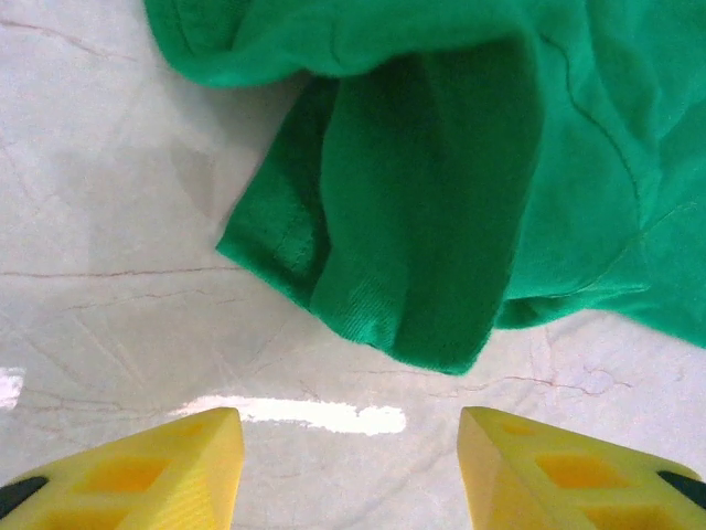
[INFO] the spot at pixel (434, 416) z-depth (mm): 148
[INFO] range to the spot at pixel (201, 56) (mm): 95
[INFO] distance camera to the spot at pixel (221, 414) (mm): 84
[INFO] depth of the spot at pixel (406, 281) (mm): 95
